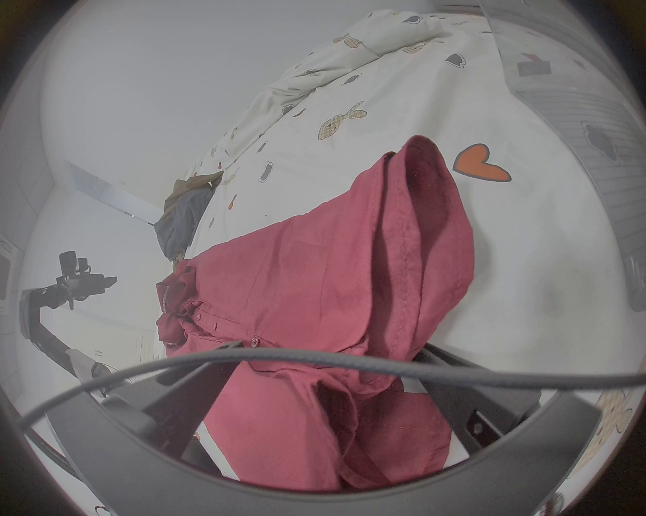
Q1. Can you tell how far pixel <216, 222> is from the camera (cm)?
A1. 42.3

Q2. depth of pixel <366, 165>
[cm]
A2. 14.3

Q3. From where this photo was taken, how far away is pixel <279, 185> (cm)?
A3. 23.8

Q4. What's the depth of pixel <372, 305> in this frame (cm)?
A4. 6.2

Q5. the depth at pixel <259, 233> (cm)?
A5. 18.0

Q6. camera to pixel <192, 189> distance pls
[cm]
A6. 59.1

